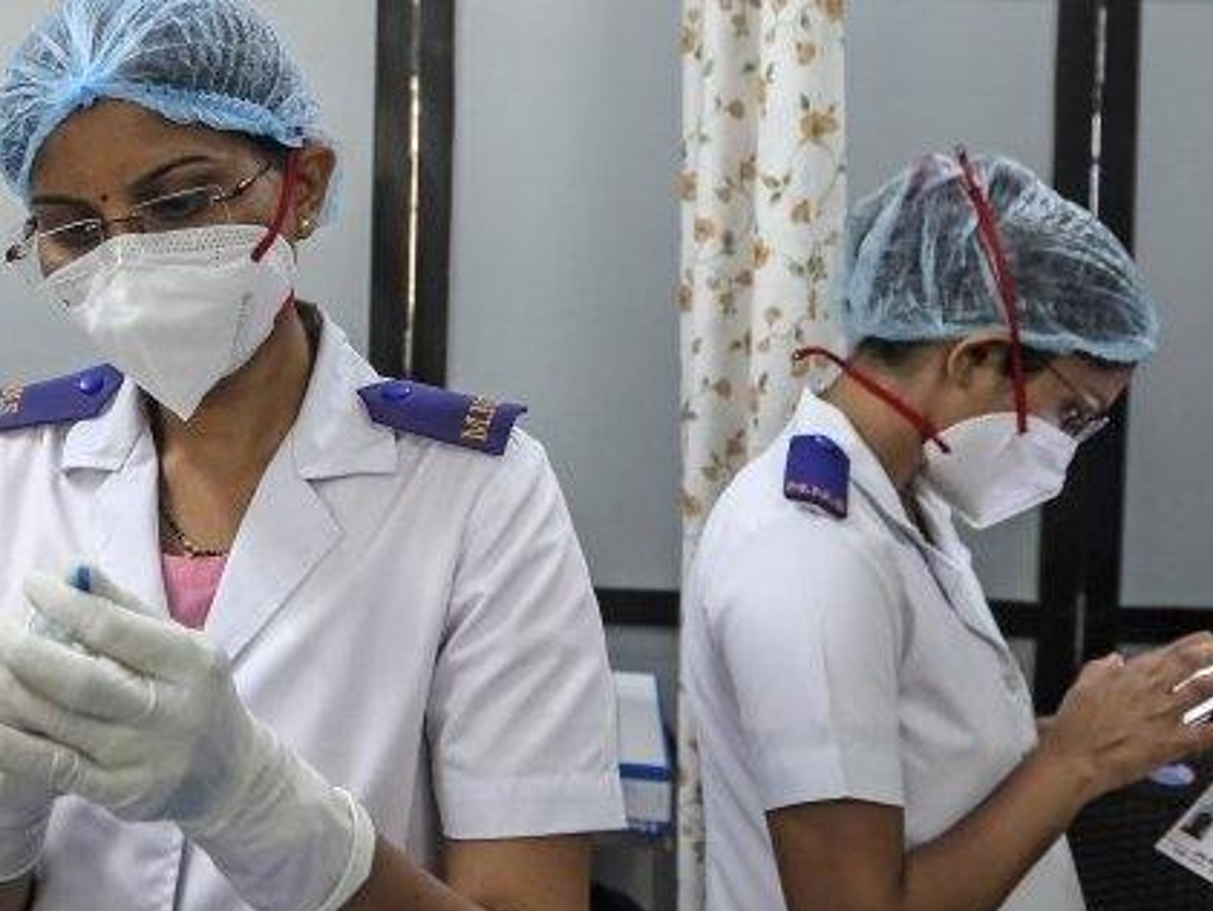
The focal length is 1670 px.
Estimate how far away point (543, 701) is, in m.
0.858
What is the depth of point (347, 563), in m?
0.893
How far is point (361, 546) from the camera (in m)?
0.900
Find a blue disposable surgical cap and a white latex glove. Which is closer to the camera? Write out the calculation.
Blue disposable surgical cap: at (955, 266), depth ~ 116.3 cm
White latex glove: at (168, 748), depth ~ 69.8 cm
Comparison: 69.8 < 116.3
Closer: white latex glove
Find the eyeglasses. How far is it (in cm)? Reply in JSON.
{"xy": [136, 220], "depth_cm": 90.8}
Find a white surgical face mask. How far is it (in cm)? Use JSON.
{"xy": [180, 304], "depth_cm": 90.9}
